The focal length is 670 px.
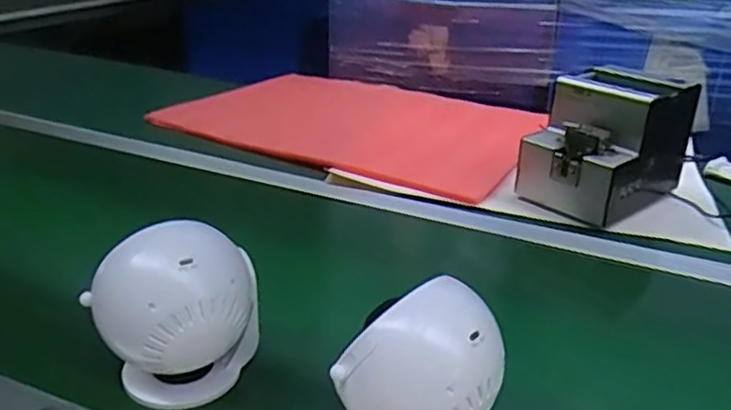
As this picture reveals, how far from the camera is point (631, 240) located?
768mm

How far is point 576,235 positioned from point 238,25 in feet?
4.890

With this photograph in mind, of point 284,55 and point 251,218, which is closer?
point 251,218

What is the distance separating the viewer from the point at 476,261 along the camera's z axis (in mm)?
1308

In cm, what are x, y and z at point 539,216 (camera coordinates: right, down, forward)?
(21.0, 1.4, 80.7)

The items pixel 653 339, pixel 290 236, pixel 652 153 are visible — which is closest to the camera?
pixel 652 153

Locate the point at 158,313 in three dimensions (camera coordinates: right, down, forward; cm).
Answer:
(-13.3, 7.0, 42.8)

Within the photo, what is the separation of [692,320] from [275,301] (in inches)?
29.85

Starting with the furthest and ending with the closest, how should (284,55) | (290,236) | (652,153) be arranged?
(284,55)
(290,236)
(652,153)

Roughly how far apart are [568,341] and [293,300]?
0.528 m

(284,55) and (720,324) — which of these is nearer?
(720,324)

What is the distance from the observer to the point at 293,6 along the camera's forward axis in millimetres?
2086

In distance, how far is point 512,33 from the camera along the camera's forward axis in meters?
1.125

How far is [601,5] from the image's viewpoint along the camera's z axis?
3.499 feet

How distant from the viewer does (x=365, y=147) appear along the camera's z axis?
1.097 metres

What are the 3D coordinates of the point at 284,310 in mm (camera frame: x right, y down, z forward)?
(-159, 208, 1317)

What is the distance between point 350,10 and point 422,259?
0.498 m

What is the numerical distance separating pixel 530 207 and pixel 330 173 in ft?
0.841

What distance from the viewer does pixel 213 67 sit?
199.7 cm

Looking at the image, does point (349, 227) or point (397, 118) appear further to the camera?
point (349, 227)

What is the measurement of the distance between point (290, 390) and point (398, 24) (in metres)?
0.739

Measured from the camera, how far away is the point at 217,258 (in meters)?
0.449

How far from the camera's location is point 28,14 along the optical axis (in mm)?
1890
